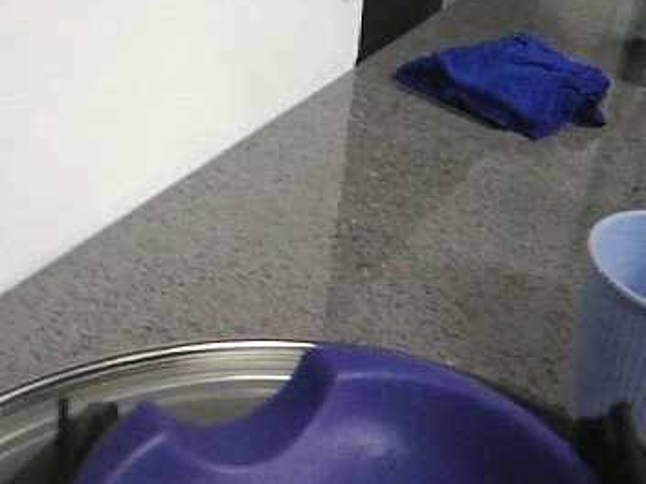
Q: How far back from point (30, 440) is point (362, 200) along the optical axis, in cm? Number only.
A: 38.8
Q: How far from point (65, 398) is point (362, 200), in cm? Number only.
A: 39.5
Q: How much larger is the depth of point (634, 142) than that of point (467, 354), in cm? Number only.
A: 24.4
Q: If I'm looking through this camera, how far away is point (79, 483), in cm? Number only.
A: 9.3
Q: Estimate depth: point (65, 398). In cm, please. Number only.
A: 20.0
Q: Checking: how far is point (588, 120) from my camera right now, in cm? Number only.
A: 72.3
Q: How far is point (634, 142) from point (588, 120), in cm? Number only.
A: 4.2
